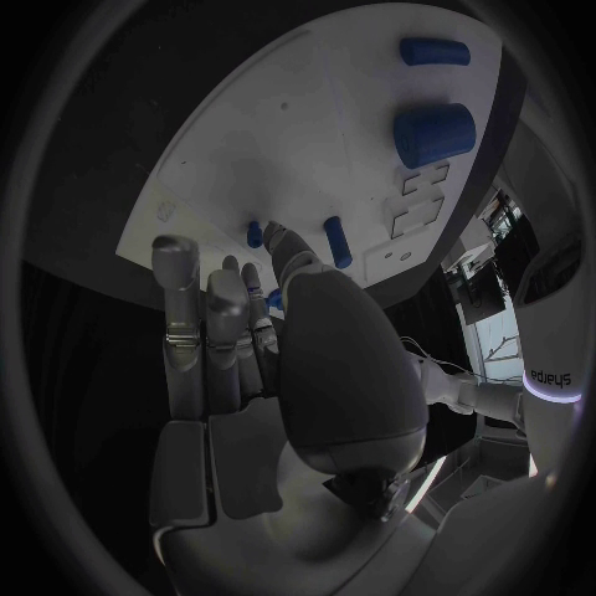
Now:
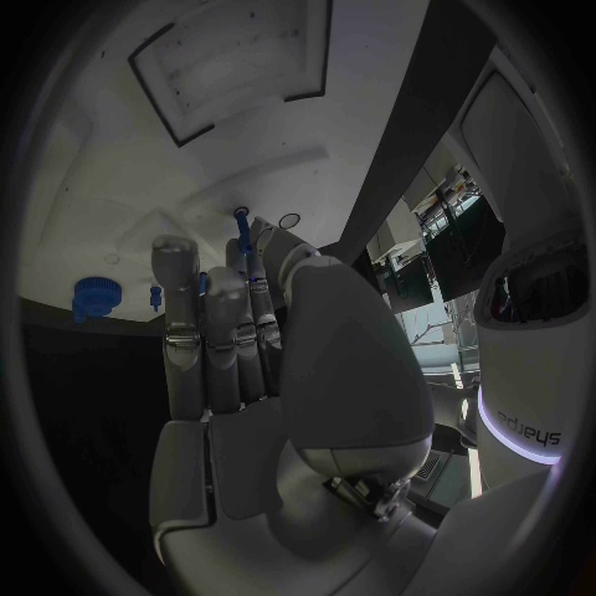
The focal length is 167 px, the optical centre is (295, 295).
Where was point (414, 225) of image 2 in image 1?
[482, 230]
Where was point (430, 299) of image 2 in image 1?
[502, 307]
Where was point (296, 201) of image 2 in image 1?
[411, 247]
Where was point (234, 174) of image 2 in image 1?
[392, 239]
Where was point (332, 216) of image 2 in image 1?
[424, 249]
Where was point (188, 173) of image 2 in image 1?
[376, 239]
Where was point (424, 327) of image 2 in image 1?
[499, 339]
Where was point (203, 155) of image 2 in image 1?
[384, 233]
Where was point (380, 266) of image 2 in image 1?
[452, 274]
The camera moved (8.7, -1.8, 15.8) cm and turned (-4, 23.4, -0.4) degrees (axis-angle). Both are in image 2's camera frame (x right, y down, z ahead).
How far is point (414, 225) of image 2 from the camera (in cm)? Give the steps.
In image 1: (482, 230)
Lens distortion: too large to triangulate
Depth by eye ≈ 135.5 cm
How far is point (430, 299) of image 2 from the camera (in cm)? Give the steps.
In image 1: (502, 307)
Lens distortion: too large to triangulate
Depth by eye ≈ 117.7 cm
